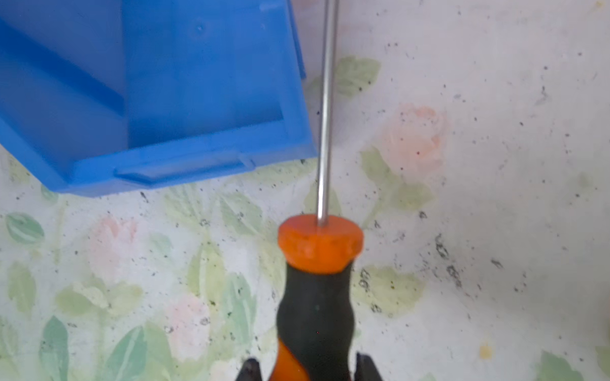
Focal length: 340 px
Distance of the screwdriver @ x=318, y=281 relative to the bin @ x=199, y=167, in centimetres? 14.8 centimetres
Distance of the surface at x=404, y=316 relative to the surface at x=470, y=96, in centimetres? 14.0 centimetres
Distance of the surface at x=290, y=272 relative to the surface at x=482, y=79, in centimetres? 20.7 centimetres
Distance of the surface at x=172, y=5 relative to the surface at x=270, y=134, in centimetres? 15.8 centimetres
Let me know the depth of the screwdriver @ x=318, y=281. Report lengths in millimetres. 75 millimetres
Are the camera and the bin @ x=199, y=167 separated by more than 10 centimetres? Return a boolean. true
